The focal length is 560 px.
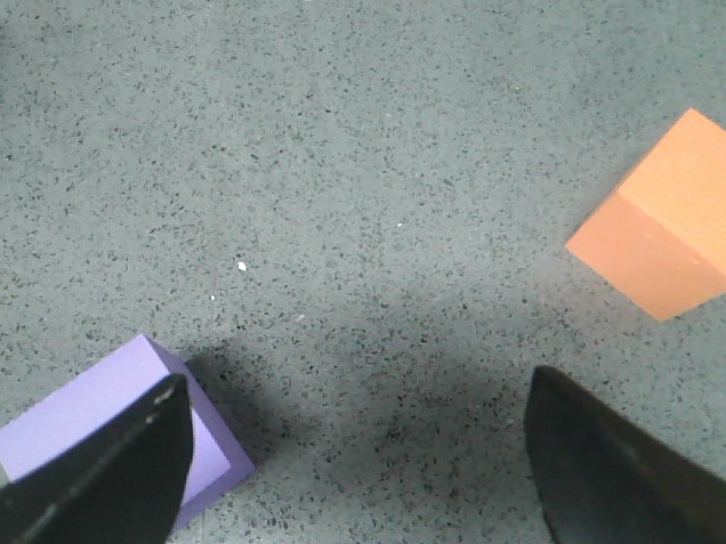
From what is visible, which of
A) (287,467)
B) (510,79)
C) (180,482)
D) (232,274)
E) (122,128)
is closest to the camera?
(180,482)

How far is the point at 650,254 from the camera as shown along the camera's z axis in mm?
250

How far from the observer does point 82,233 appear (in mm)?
283

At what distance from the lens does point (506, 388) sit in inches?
10.58

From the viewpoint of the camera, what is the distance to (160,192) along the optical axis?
293mm

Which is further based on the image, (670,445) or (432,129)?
(432,129)

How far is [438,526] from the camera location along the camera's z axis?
0.813ft

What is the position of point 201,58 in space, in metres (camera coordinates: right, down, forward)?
(-0.093, -0.123, 0.322)

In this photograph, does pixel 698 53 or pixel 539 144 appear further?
pixel 698 53

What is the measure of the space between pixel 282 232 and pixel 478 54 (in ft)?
0.528

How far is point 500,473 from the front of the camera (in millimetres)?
256

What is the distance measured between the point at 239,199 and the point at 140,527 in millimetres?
220

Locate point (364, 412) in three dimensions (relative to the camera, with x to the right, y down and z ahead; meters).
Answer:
(0.001, 0.065, 0.262)

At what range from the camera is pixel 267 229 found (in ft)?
0.947

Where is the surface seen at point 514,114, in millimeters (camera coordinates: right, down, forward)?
(86, -90, 320)

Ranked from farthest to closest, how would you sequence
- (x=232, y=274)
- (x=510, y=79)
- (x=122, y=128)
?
1. (x=510, y=79)
2. (x=122, y=128)
3. (x=232, y=274)

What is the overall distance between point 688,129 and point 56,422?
27.8cm

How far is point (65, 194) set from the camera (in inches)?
11.40

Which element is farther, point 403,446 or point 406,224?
point 406,224

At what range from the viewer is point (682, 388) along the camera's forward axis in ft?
0.895

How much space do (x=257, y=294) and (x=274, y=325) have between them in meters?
0.018

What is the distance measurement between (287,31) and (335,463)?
0.243 m

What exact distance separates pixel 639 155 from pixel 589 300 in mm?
93
